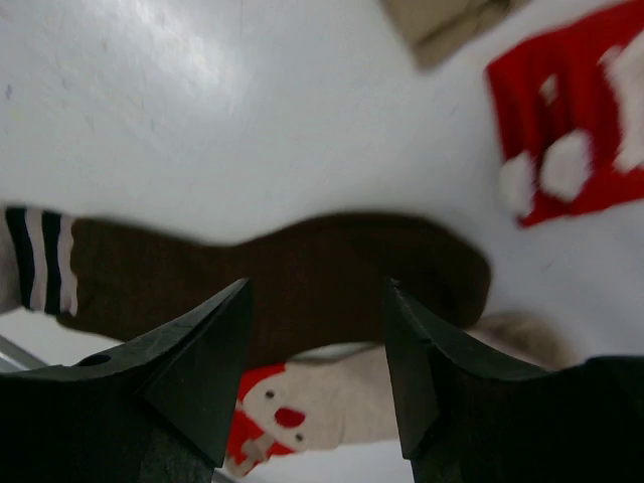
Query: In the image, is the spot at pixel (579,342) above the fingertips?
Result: No
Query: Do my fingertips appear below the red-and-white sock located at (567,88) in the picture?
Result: Yes
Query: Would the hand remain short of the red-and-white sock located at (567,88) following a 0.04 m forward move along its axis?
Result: yes
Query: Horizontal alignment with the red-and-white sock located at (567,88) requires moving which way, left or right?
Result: Right!
